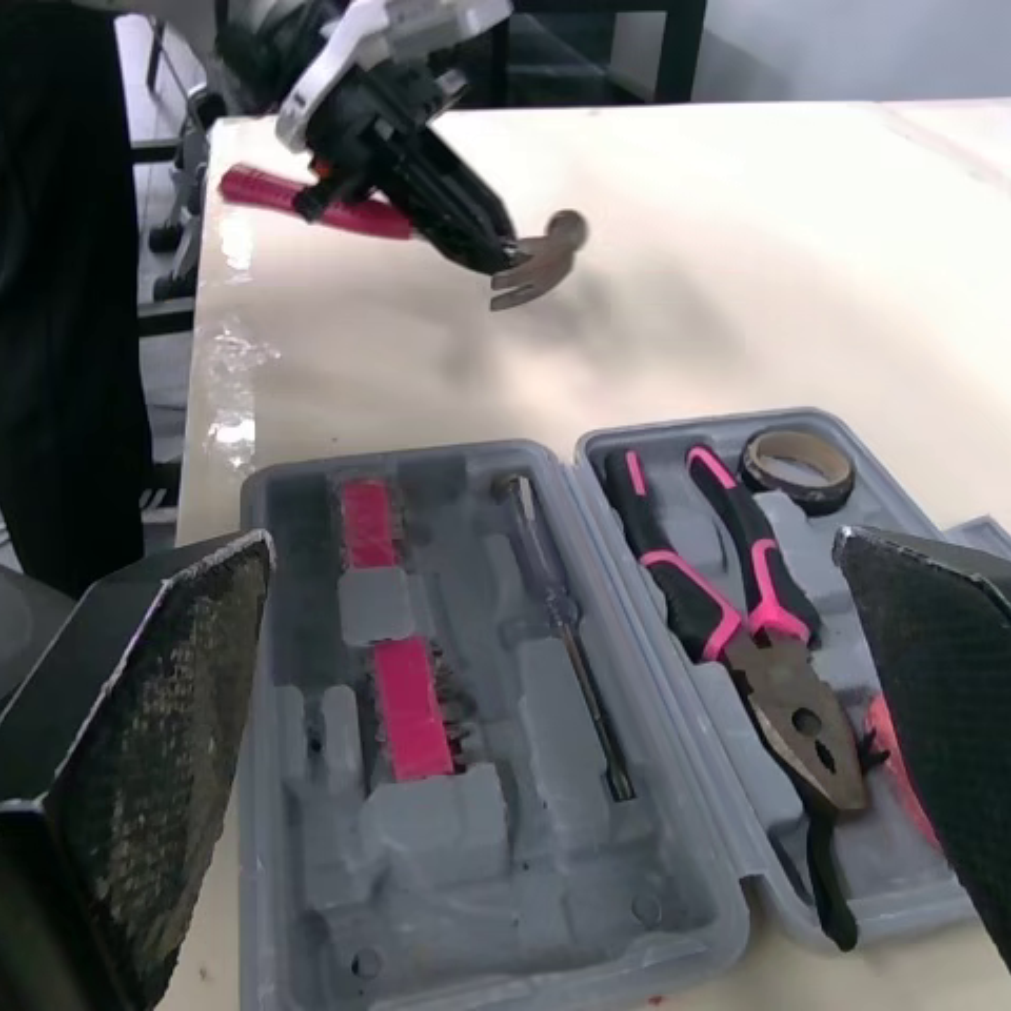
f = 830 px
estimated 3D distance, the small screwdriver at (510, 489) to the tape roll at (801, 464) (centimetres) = 11.7
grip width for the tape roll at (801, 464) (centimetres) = 4.2
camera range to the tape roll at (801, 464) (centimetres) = 32.8
